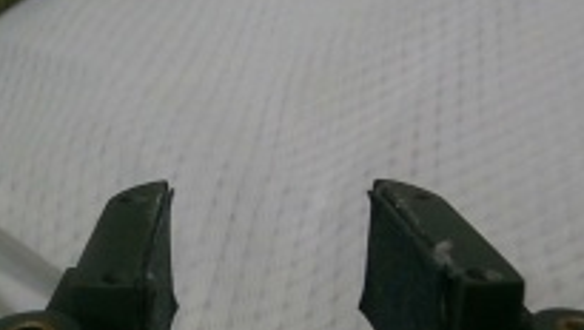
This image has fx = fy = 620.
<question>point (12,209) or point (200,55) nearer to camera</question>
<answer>The nearer one is point (12,209).</answer>
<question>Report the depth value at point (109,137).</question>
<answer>Looks like 8.2 inches.</answer>
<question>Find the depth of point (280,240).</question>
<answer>6.4 inches from the camera.</answer>
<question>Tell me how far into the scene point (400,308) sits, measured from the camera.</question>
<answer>3.6 inches.</answer>
